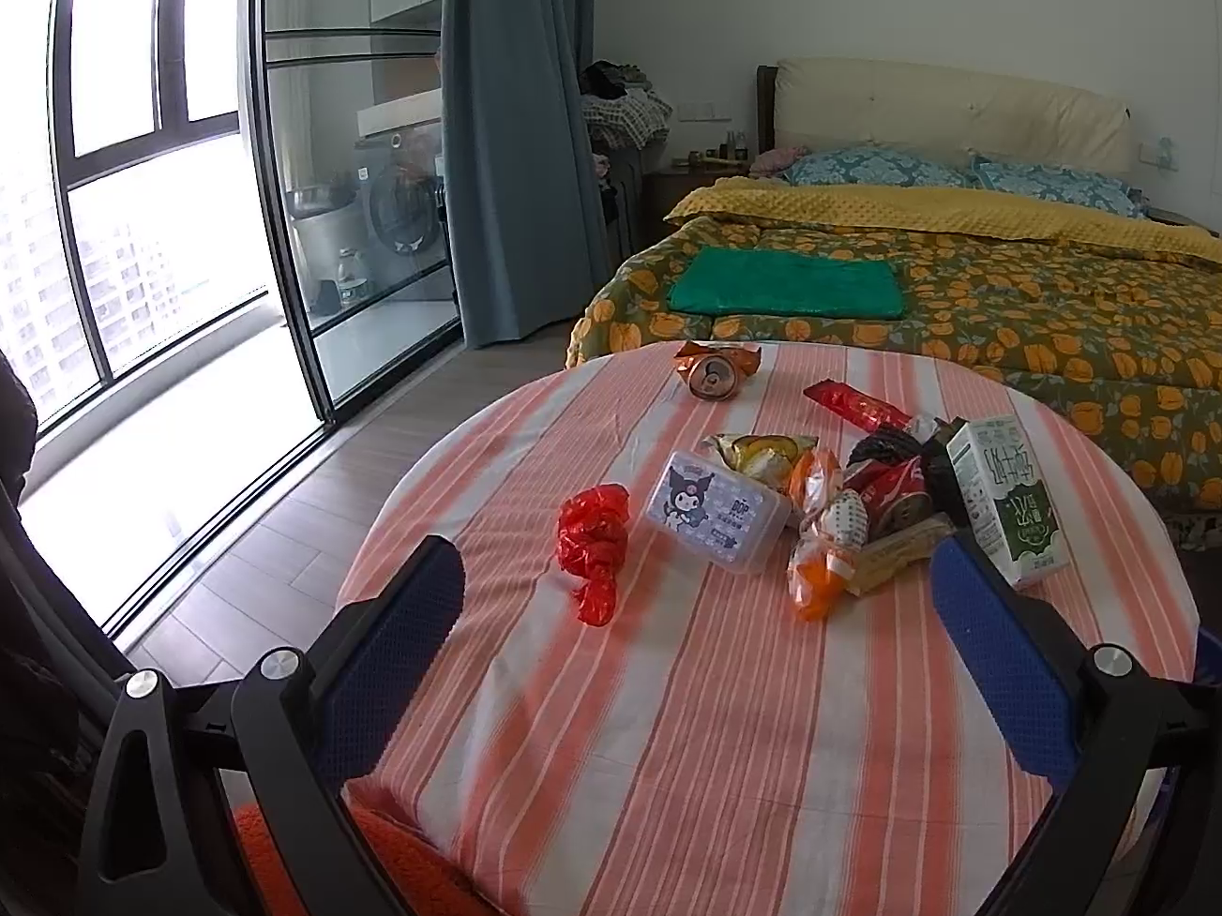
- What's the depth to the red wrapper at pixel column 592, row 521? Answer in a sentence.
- Looking through the camera, the red wrapper at pixel column 592, row 521 is about 37.9 cm away.
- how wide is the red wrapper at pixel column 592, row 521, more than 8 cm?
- no
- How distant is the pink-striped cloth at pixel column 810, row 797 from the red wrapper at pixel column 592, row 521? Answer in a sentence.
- The distance of the red wrapper at pixel column 592, row 521 from the pink-striped cloth at pixel column 810, row 797 is about 22.8 cm.
